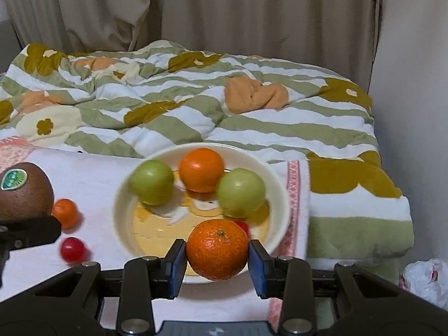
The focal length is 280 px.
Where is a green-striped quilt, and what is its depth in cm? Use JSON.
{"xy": [152, 98], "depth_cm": 92.9}
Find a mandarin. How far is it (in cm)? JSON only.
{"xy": [216, 244], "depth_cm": 12.9}
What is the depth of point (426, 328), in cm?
4.4
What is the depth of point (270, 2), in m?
1.108
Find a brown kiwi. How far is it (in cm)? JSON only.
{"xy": [22, 190], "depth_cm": 14.5}
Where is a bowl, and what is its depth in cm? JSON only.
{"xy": [234, 157], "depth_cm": 36.2}
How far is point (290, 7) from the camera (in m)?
1.109
